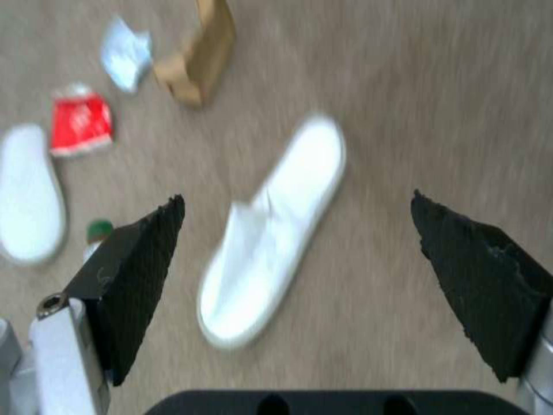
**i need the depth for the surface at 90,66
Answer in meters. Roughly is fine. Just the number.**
0.65

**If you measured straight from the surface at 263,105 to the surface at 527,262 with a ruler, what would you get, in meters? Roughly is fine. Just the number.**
0.42

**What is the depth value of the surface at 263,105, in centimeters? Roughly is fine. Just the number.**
46

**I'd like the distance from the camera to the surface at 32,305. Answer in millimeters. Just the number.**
514

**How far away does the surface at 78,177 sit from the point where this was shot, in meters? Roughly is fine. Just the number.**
0.56

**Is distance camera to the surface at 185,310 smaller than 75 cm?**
yep

